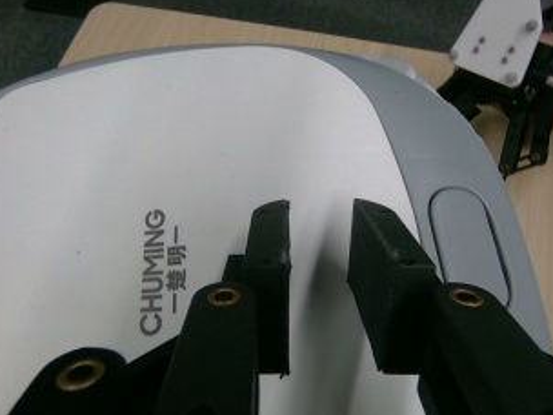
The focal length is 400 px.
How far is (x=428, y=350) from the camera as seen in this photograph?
0.07 meters

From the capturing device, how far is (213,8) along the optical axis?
1403mm

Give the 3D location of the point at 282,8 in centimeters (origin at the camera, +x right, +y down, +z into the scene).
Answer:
(2.3, -70.5, 138.5)

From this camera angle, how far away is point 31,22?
1439 mm

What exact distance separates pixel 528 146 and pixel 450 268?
0.25 meters

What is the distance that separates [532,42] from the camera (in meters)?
0.26

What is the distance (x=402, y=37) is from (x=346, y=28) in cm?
19.1

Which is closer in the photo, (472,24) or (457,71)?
(472,24)

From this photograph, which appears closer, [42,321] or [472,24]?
[42,321]

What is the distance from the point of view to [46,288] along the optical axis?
0.10 metres

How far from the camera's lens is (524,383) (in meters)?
0.05

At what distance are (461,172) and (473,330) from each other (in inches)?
3.38

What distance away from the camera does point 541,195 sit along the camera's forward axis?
389 mm

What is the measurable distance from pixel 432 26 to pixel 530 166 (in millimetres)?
1211

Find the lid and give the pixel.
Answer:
(126,172)

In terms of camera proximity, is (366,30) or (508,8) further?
(366,30)

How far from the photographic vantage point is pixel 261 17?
137.2 centimetres

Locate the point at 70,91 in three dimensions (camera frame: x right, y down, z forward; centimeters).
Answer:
(-6.8, -3.8, 12.9)
